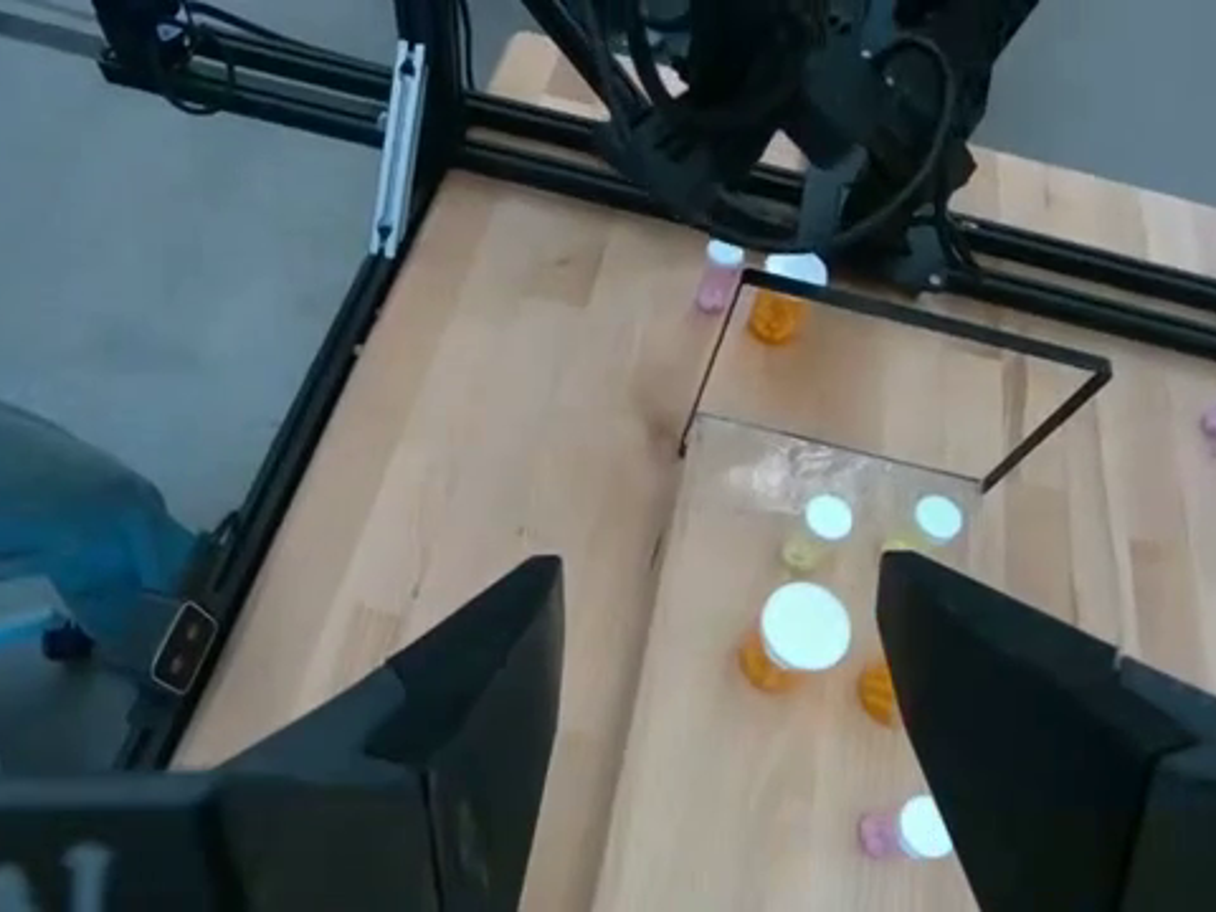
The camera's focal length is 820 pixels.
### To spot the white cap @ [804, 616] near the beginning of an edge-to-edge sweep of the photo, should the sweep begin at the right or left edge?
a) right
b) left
a

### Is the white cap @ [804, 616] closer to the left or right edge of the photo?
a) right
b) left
a

